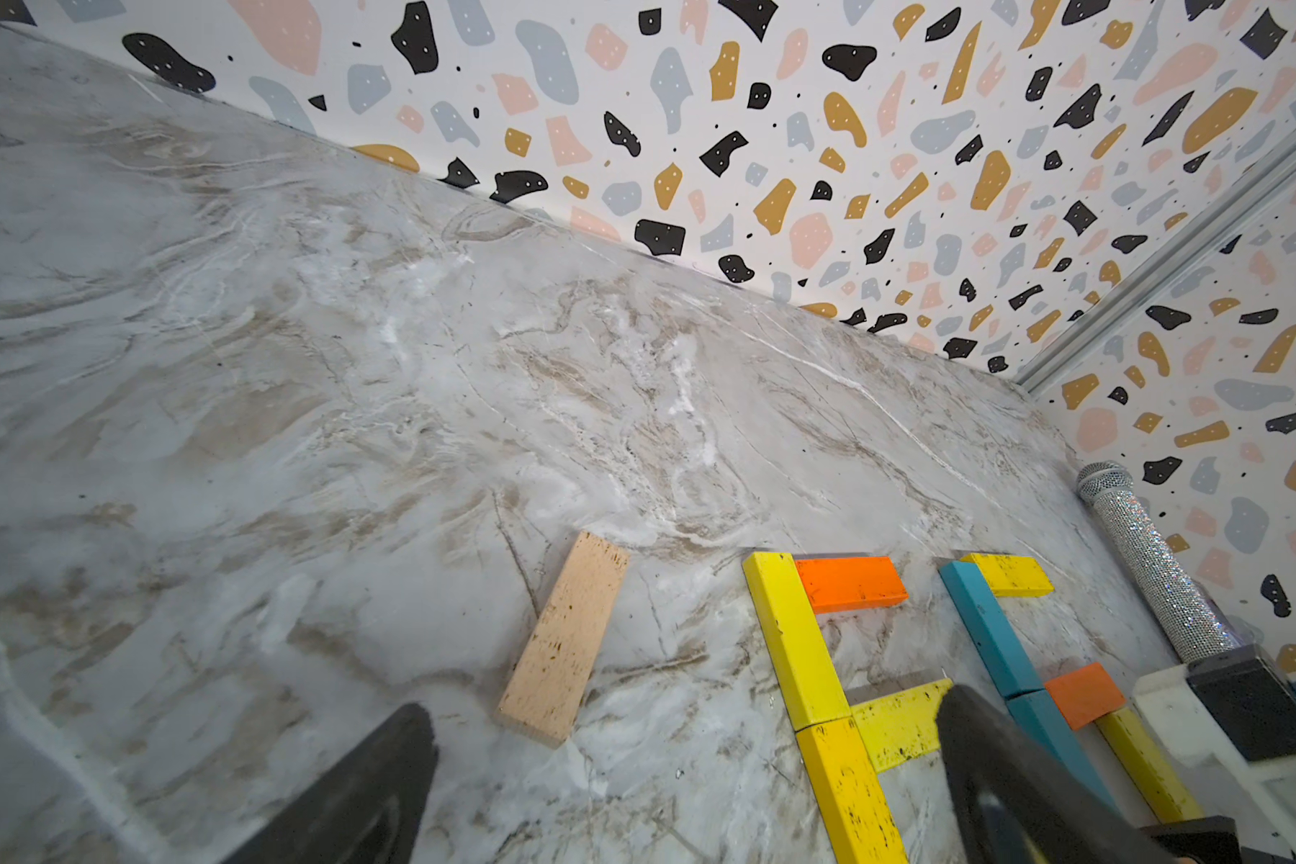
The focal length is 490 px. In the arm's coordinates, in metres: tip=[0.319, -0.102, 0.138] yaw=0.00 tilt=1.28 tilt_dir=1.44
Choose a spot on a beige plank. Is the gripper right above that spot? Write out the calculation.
Beige plank: at (566, 646)
Where the gripper would land: (524, 836)
Offset right in the picture ≈ 0.002 m
Offset up in the picture ≈ 0.061 m
Picture right, in the arm's axes = (cos(yaw), sin(yaw)) = (cos(0.00), sin(0.00)) = (1.000, 0.000)
Picture up, in the arm's axes = (-sin(yaw), cos(yaw)) = (0.000, 1.000)
Move = offset right × picture right + offset up × picture up = 0.002 × (1.000, 0.000) + 0.061 × (0.000, 1.000) = (0.002, 0.061) m
New position = tip + move = (0.319, -0.102) + (0.002, 0.061) = (0.321, -0.041) m
Distance to move = √(0.002² + 0.061²) = 0.061 m
Lined up (within 0.02 m)? 0.061 ≥ 0.02, so no
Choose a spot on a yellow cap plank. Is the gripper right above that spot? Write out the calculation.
Yellow cap plank: at (1009, 574)
Where the gripper would land: (524, 836)
Offset right in the picture ≈ 0.351 m
Offset up in the picture ≈ 0.180 m
Picture right, in the arm's axes = (cos(yaw), sin(yaw)) = (cos(0.00), sin(0.00)) = (1.000, 0.000)
Picture up, in the arm's axes = (-sin(yaw), cos(yaw)) = (0.000, 1.000)
Move = offset right × picture right + offset up × picture up = 0.351 × (1.000, 0.000) + 0.180 × (0.000, 1.000) = (0.351, 0.180) m
New position = tip + move = (0.319, -0.102) + (0.351, 0.180) = (0.670, 0.078) m
Distance to move = √(0.351² + 0.180²) = 0.394 m
Lined up (within 0.02 m)? 0.394 ≥ 0.02, so no
